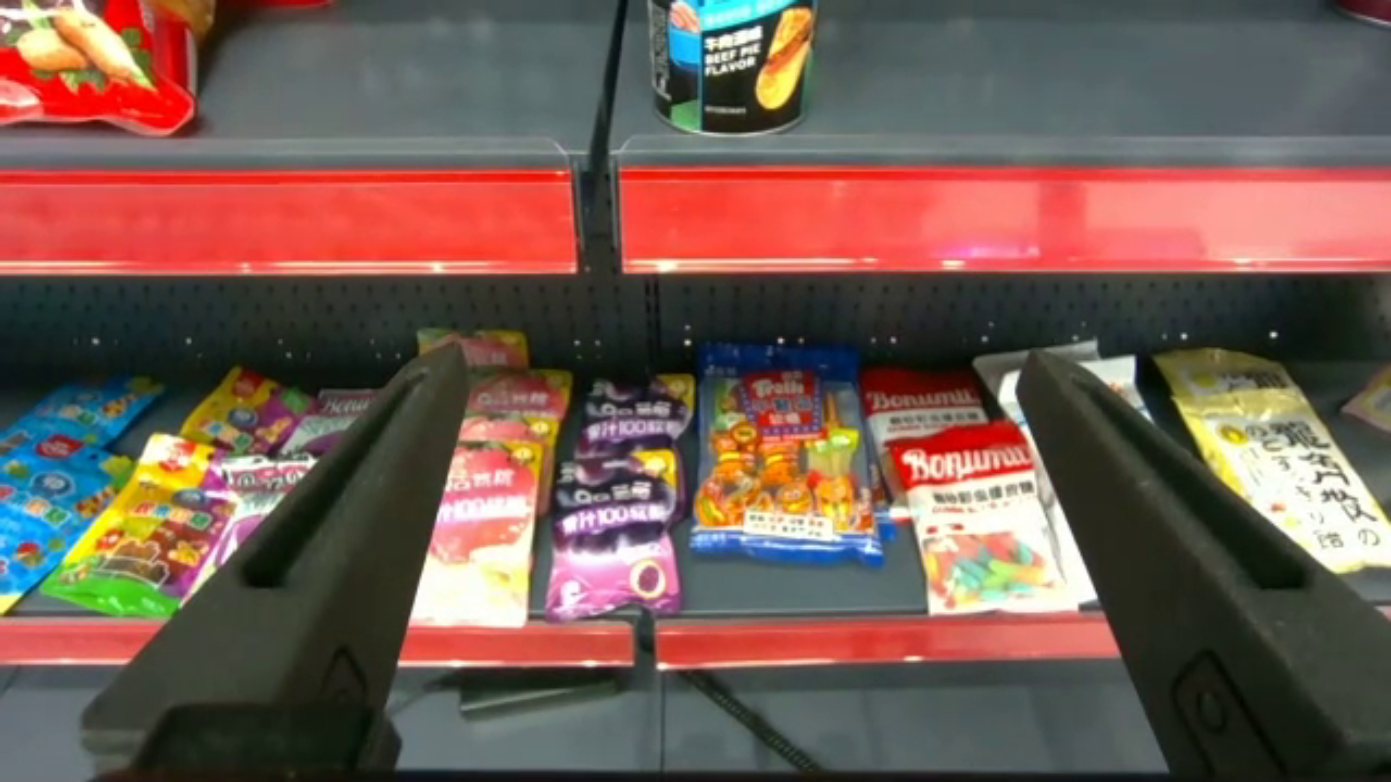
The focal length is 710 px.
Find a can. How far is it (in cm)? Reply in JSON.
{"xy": [731, 44], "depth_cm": 25.7}
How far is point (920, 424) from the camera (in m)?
0.680
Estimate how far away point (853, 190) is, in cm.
27.2
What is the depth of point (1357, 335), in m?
0.765
